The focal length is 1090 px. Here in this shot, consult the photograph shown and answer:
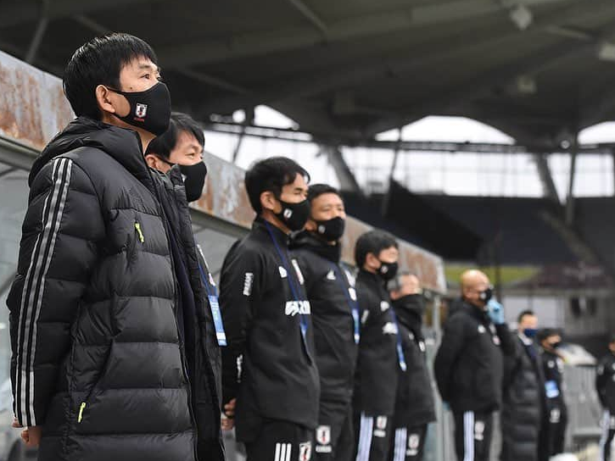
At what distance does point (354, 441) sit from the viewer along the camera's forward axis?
20.9 feet

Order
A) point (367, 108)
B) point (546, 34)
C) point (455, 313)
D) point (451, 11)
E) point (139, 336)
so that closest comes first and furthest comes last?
point (139, 336) < point (455, 313) < point (451, 11) < point (546, 34) < point (367, 108)

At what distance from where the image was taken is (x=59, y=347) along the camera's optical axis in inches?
110

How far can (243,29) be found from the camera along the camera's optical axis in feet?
80.2

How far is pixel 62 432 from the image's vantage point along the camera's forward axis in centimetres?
277

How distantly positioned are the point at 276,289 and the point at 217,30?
66.5 ft

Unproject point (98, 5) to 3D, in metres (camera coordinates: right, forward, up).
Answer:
(-3.82, 19.98, 4.12)

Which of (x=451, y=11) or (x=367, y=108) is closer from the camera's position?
(x=451, y=11)

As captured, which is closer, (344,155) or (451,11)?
(451,11)

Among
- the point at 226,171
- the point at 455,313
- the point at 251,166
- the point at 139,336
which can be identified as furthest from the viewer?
the point at 455,313

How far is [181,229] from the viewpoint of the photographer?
10.6 ft

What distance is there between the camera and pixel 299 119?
35.0 metres

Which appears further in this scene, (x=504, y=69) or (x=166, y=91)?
(x=504, y=69)

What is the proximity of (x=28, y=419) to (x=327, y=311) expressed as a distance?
2919 millimetres

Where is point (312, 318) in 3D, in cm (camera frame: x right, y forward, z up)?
(3, 558, -45)

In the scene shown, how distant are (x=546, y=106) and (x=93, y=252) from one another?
3529cm

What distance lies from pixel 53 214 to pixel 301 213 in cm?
219

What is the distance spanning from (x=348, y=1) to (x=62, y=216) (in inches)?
813

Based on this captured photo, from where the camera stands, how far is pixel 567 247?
39.3 metres

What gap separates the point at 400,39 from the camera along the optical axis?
88.2 feet

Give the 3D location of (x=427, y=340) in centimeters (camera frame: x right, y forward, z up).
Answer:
(116, 1057, -107)

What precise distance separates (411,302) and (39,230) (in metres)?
5.14

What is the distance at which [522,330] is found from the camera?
12253mm
